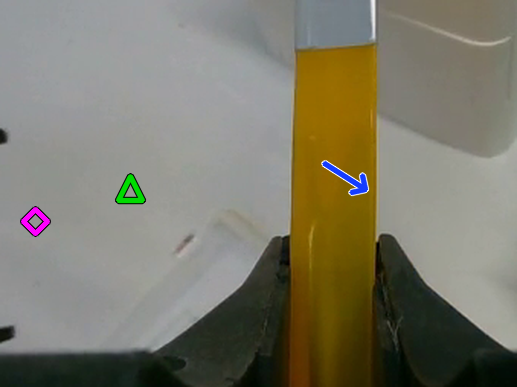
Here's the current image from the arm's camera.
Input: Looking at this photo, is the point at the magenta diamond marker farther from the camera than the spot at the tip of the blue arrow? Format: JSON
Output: {"value": true}
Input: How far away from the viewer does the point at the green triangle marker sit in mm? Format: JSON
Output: {"value_mm": 593}
